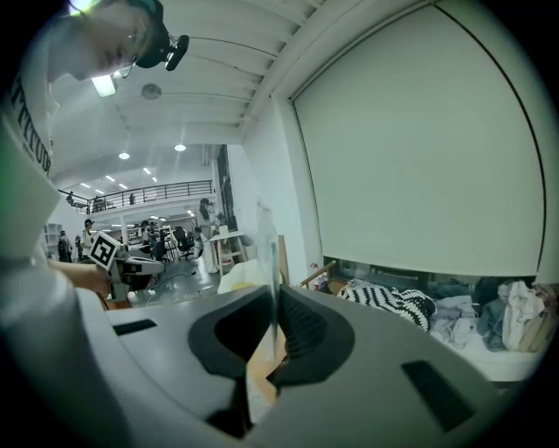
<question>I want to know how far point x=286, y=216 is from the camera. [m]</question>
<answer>1.416 metres</answer>
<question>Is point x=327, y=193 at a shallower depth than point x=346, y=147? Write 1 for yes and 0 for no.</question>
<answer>0</answer>
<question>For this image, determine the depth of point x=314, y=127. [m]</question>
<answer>1.128 metres</answer>
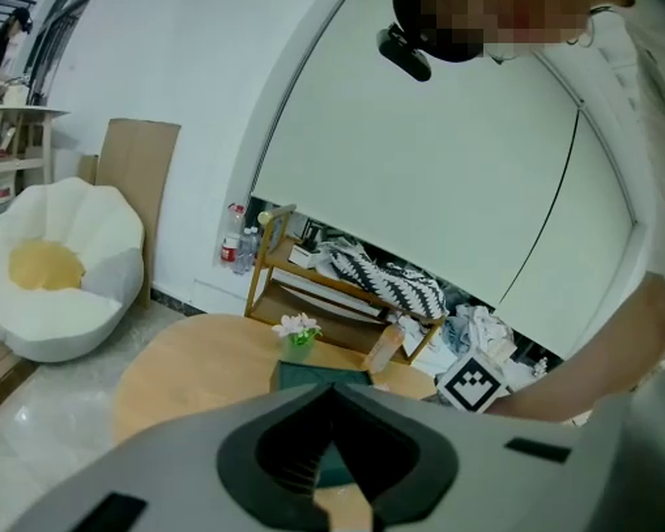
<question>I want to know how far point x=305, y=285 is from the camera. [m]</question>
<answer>1.105 metres</answer>
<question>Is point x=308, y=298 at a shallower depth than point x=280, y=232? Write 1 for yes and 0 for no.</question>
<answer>0</answer>
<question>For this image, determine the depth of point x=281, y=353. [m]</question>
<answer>0.517 metres</answer>
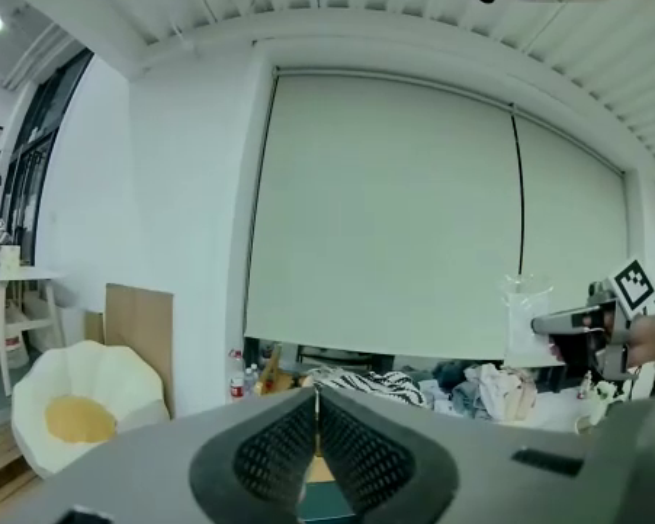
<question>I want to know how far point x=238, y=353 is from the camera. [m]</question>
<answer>1.135 metres</answer>
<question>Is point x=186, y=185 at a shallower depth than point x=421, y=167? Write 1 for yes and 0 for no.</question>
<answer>1</answer>
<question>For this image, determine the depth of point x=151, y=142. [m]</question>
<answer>1.121 metres</answer>
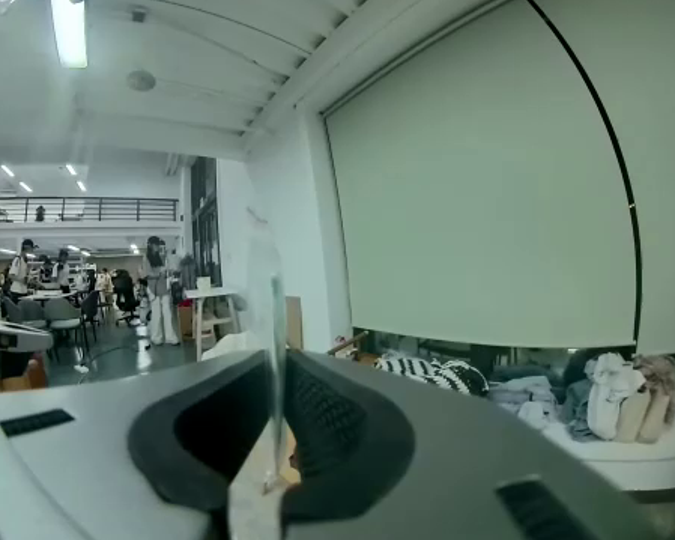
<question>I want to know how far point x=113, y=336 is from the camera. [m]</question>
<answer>2.549 metres</answer>
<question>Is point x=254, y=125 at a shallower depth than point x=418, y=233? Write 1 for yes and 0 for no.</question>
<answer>0</answer>
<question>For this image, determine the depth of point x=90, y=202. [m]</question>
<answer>3.002 metres</answer>
